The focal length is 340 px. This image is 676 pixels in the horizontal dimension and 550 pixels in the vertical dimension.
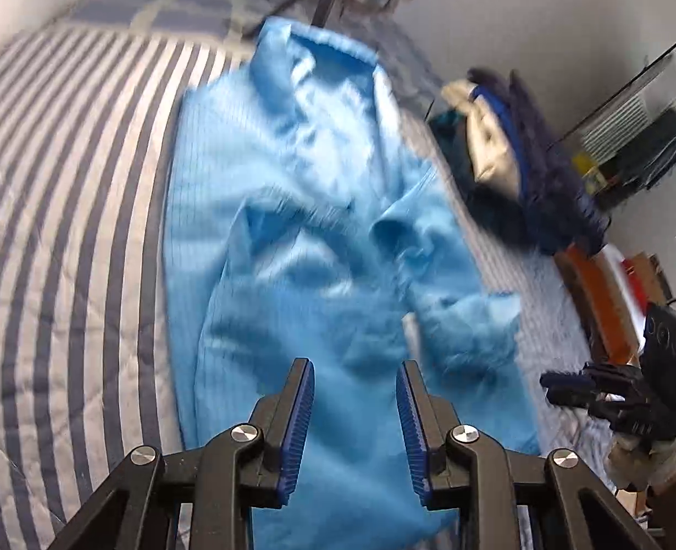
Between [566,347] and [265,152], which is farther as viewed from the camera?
[566,347]

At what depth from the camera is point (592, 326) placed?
143.9cm

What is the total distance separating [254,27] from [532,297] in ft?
2.151

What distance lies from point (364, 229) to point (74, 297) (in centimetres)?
24.2

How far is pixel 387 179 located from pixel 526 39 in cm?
159.4

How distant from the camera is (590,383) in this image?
0.848ft

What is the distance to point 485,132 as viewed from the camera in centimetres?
48.5

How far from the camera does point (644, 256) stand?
149.0 centimetres

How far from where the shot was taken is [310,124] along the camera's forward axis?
1.182ft

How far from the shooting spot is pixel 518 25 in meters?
1.114

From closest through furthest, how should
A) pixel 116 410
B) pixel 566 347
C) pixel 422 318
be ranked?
pixel 116 410
pixel 422 318
pixel 566 347

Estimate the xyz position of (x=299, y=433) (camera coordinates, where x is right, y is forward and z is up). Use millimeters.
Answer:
(-11, 87, -44)

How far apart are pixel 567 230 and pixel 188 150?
573 mm

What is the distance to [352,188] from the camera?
0.343 meters

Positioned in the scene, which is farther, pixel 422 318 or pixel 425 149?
pixel 425 149

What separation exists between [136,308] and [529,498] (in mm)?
218

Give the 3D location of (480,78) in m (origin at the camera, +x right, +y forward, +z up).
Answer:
(0.268, 0.523, 0.379)

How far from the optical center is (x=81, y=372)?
0.482 feet

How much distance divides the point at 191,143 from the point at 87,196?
10.9 centimetres

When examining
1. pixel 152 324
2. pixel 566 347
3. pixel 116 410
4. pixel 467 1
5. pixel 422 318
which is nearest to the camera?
pixel 116 410

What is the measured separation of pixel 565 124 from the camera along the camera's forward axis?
64.39 inches

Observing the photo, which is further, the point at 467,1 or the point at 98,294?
the point at 467,1

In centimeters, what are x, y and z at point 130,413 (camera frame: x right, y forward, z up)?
(-12.0, 15.4, -7.8)
